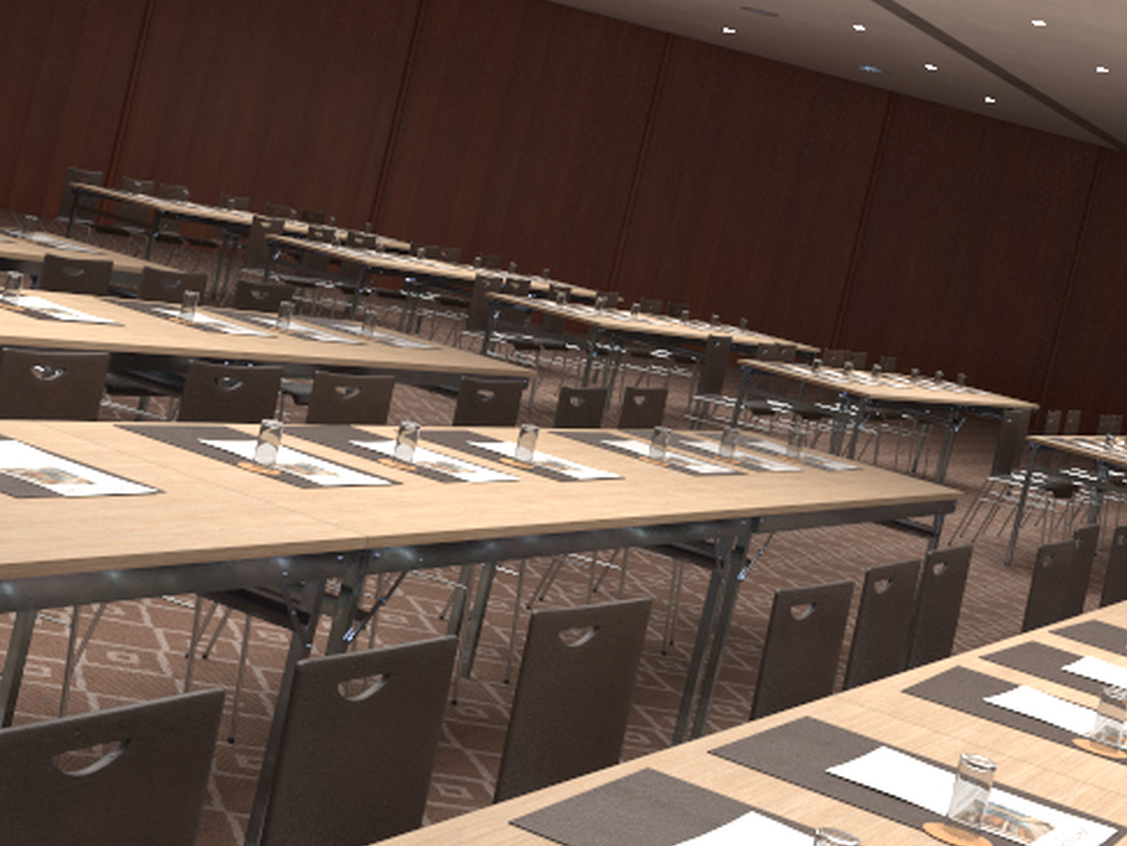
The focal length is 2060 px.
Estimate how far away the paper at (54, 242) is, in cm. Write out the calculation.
Endpoints: (15, 238), (103, 251)
Actual span: about 43.7 cm
Apparent span = sqrt((103 - 15)^2 + (251 - 238)^2) = 89 px
Distance = focal length * actual span / apparent span = 2060 * 43.7 / 89 = 1011.5 cm
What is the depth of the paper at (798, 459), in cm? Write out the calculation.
Endpoints: (739, 450), (855, 469)
Actual span: about 46.8 cm
Apparent span = sqrt((855 - 739)^2 + (469 - 450)^2) = 118 px
Distance = focal length * actual span / apparent span = 2060 * 46.8 / 118 = 817.0 cm
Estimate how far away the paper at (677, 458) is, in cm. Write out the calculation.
Endpoints: (606, 438), (731, 474)
Actual span: about 44.5 cm
Apparent span = sqrt((731 - 606)^2 + (474 - 438)^2) = 130 px
Distance = focal length * actual span / apparent span = 2060 * 44.5 / 130 = 705.2 cm
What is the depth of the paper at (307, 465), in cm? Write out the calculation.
Endpoints: (202, 438), (364, 486)
Actual span: about 41.3 cm
Apparent span = sqrt((364 - 202)^2 + (486 - 438)^2) = 169 px
Distance = focal length * actual span / apparent span = 2060 * 41.3 / 169 = 503.4 cm
